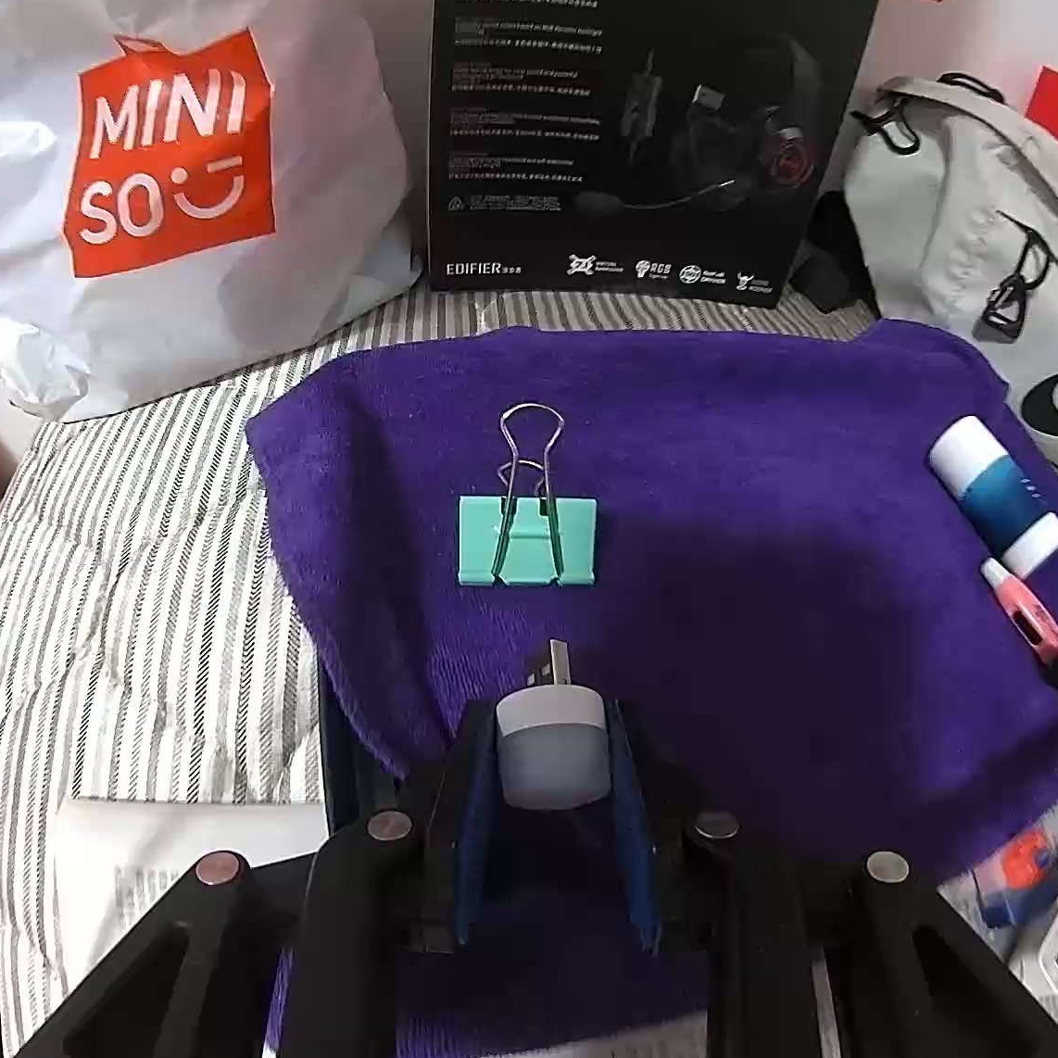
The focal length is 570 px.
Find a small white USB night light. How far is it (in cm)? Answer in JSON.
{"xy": [551, 745], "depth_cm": 10.7}
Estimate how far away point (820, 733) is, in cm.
15.6
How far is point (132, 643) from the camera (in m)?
0.15
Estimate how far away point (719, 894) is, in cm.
6.5
